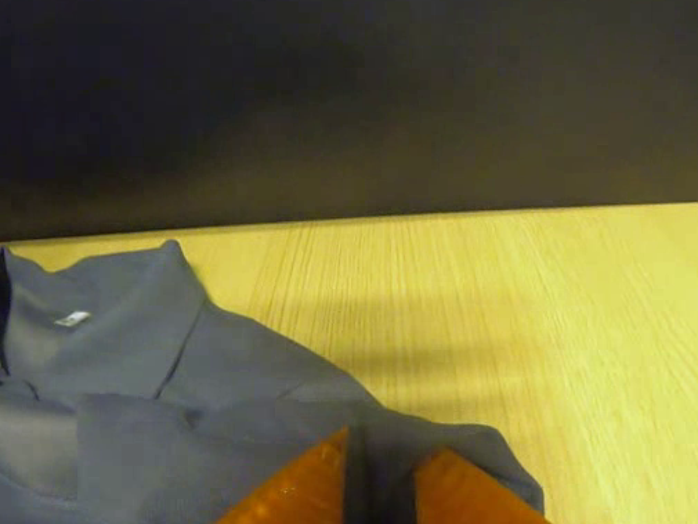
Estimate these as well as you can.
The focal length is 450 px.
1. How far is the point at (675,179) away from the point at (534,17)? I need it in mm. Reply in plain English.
roughly 179 mm
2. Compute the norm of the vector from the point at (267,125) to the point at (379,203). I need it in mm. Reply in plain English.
Approximately 93 mm.
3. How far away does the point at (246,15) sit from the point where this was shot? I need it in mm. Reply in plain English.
Roughly 171 mm from the viewpoint.
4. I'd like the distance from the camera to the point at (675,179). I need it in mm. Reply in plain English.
Somewhere near 249 mm.
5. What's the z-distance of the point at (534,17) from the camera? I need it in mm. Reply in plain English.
Close to 167 mm.
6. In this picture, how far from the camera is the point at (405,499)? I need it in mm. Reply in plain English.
It's about 98 mm away.
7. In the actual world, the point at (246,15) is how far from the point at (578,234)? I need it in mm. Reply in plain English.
236 mm
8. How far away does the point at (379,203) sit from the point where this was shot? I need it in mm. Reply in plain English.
About 279 mm.
